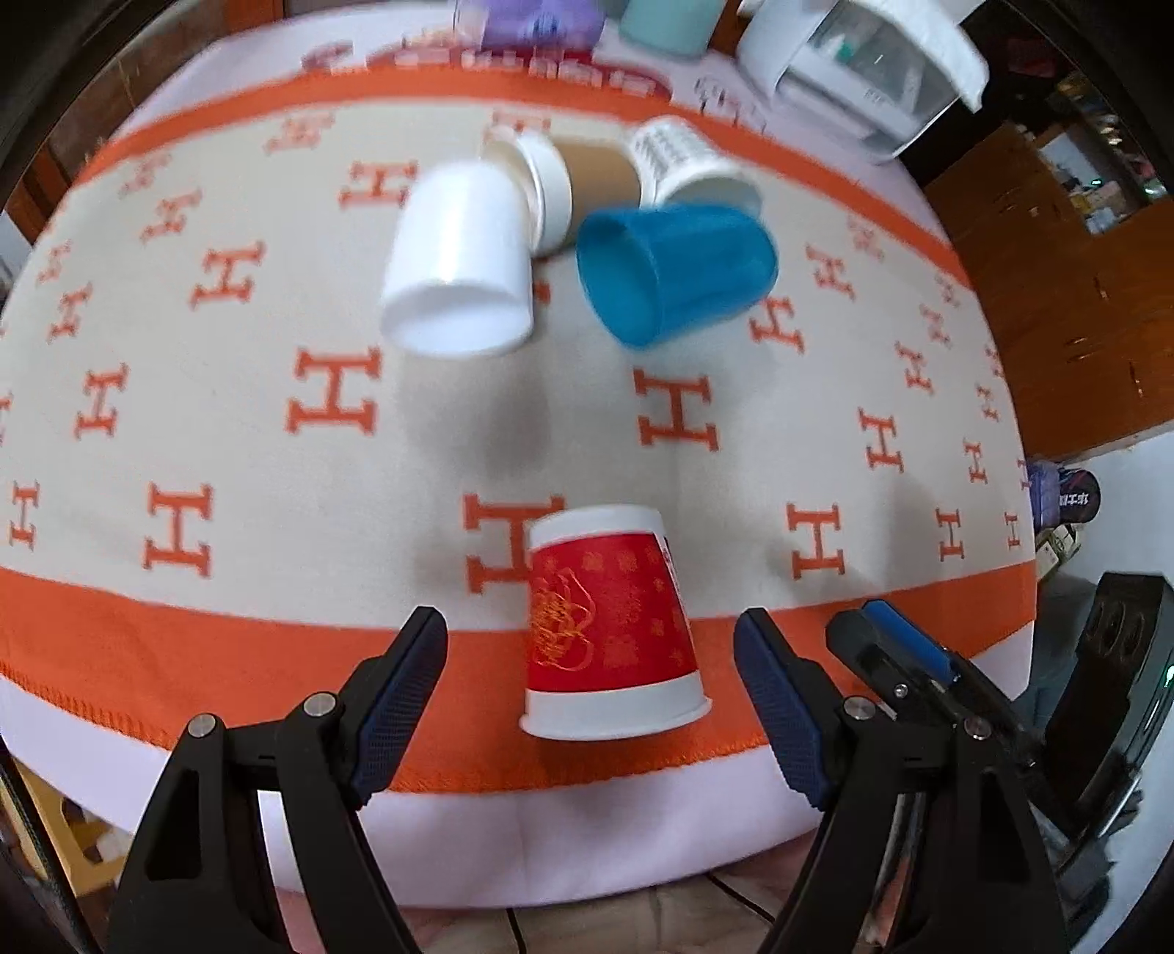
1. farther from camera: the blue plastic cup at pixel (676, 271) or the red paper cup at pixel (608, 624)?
the blue plastic cup
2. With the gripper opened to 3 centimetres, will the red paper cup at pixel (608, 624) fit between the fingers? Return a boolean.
false
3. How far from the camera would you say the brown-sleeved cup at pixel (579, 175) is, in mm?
approx. 177 millimetres
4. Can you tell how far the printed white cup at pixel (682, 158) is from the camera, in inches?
approx. 7.9 inches
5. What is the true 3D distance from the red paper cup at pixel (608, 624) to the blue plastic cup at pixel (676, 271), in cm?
approx. 15.1 centimetres
